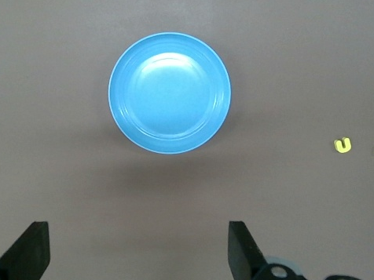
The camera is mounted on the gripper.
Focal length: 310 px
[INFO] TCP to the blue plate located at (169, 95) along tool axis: 35.2 cm
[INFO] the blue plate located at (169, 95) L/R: Right
